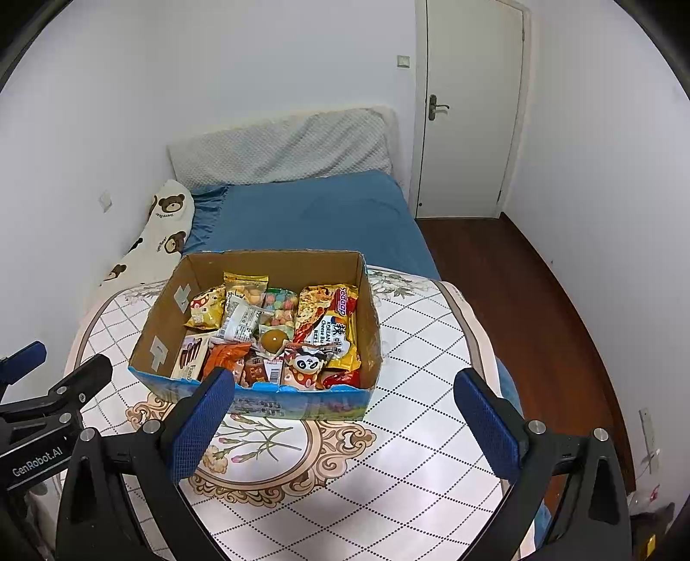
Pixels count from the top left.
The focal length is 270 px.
Depth comparison between point x=410, y=85 and point x=355, y=411: which is farther? Answer in a sentence.
Of point x=410, y=85 and point x=355, y=411, the one with the larger depth is point x=410, y=85.
What distance is there between point x=368, y=162 and point x=355, y=411 in m? Answer in a sentence.
The vector from point x=368, y=162 to point x=355, y=411 has a length of 1.61 m.
How much farther than point x=349, y=314 is point x=399, y=73 from the camera in m? Answer in a sentence.
Point x=399, y=73 is farther from the camera than point x=349, y=314 by 0.75 m.
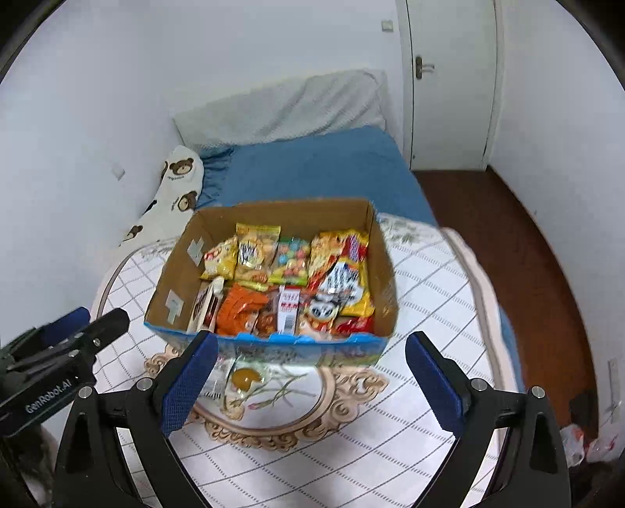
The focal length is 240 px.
Depth comparison between point x=467, y=258 and point x=131, y=376: which is farther? Answer in a sentence.
Of point x=467, y=258 and point x=131, y=376, the one with the larger depth is point x=467, y=258.
What distance is there between point x=467, y=258 and point x=480, y=285 in m? Answer in a sentence.
The vector from point x=467, y=258 to point x=480, y=285 has a length of 0.08 m.
How much farther than point x=431, y=219 is point x=247, y=183 from the camera in m? Answer in a sentence.
Point x=247, y=183 is farther from the camera than point x=431, y=219 by 0.33 m.
